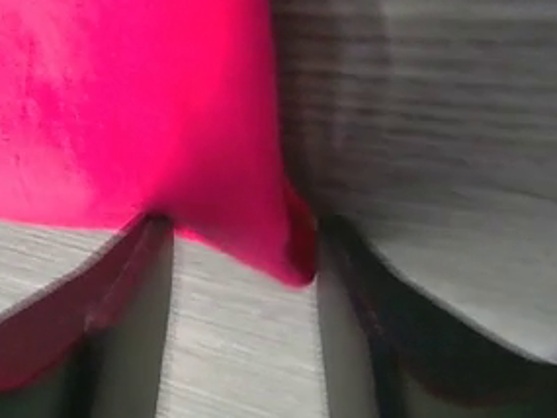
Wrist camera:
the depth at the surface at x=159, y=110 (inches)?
6in.
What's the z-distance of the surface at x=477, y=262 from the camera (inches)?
6in.
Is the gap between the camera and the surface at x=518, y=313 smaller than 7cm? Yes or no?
No.
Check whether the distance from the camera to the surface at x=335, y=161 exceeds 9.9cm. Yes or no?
Yes.
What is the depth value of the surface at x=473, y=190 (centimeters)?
13cm.
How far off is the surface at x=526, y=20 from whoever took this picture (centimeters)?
11cm.
